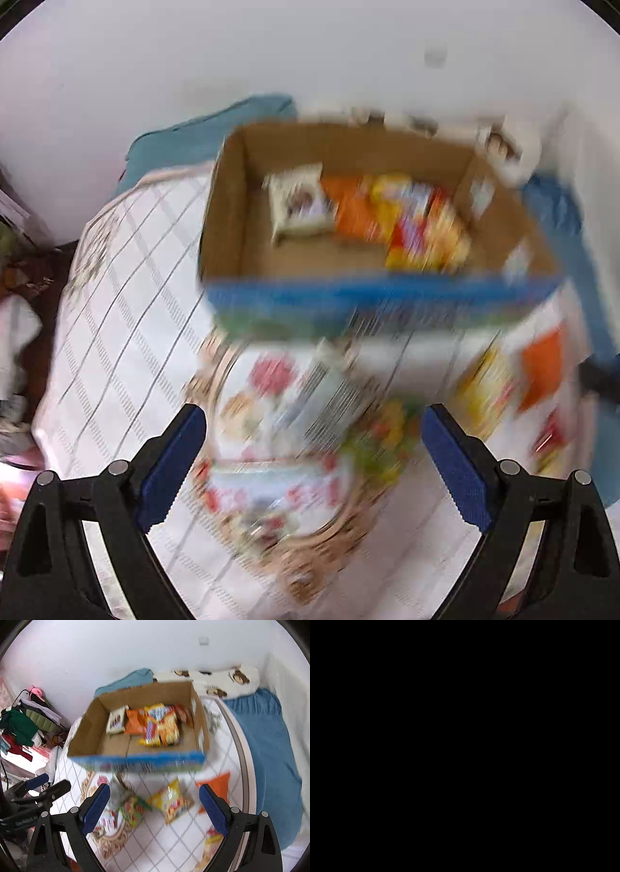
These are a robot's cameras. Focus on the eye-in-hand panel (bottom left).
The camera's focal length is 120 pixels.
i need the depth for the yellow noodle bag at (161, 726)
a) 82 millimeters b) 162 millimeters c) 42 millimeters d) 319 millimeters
d

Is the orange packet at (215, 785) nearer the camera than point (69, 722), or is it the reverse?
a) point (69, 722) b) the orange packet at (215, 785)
b

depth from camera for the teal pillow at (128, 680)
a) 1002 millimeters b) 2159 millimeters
a

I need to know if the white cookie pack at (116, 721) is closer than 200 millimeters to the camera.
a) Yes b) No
b

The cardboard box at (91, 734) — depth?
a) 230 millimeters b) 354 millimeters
b

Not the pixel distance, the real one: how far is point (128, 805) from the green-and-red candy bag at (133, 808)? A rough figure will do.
19 millimeters

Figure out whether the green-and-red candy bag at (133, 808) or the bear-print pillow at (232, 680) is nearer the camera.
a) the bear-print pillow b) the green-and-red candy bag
b

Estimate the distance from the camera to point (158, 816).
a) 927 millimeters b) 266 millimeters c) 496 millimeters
b

